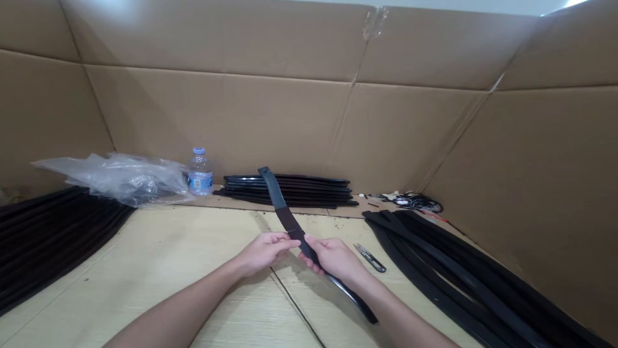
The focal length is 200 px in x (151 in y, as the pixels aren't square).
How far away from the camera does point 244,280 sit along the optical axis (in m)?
0.333

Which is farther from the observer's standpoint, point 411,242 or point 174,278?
point 411,242

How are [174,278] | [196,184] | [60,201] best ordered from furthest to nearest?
1. [196,184]
2. [60,201]
3. [174,278]

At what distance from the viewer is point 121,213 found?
1.397 feet

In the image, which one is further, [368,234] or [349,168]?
[349,168]

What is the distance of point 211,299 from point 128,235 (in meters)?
0.309

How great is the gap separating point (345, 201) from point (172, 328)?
0.578 metres

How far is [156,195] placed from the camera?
19.36 inches

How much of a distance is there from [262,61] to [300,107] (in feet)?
0.558

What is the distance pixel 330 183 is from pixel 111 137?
29.20 inches

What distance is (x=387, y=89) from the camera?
1.991 ft

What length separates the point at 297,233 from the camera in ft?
1.199

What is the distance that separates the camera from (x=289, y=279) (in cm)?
35.5

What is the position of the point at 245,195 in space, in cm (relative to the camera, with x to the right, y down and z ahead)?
(-19.9, 9.1, 60.9)

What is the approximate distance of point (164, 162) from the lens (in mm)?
592

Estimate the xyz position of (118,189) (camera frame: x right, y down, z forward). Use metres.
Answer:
(-0.492, 0.052, 0.442)

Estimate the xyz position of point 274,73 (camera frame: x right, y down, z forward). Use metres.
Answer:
(-0.091, -0.344, 0.548)

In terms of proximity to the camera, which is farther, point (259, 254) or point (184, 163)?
point (184, 163)

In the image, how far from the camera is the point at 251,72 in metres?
0.537

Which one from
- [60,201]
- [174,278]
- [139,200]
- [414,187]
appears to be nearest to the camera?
[174,278]

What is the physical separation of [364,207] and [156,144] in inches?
28.86

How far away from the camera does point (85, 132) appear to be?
54.9cm

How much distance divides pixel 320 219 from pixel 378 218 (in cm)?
16.4
